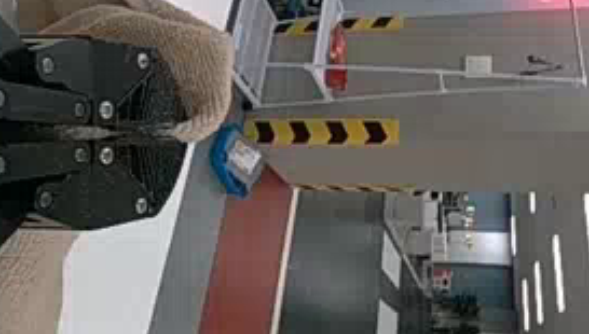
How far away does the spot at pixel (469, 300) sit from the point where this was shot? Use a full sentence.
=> The camera's distance to the spot at pixel (469, 300) comes out to 13.99 m.
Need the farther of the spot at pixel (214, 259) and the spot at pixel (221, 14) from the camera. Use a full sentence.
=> Of the spot at pixel (214, 259) and the spot at pixel (221, 14), the one farther from the camera is the spot at pixel (214, 259).
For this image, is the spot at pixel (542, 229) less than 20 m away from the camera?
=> yes
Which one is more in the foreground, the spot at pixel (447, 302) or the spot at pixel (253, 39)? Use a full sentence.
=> Looking at the spot at pixel (447, 302) and the spot at pixel (253, 39), what sits nearer the lens is the spot at pixel (253, 39).
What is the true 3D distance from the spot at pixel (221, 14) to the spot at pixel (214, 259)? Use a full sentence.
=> From the spot at pixel (221, 14) to the spot at pixel (214, 259) it is 1.81 m.
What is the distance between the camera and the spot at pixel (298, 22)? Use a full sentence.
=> The camera sees the spot at pixel (298, 22) at a depth of 2.56 m.
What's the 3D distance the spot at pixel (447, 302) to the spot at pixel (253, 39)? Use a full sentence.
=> distance from the spot at pixel (447, 302) to the spot at pixel (253, 39) is roughly 13.64 m
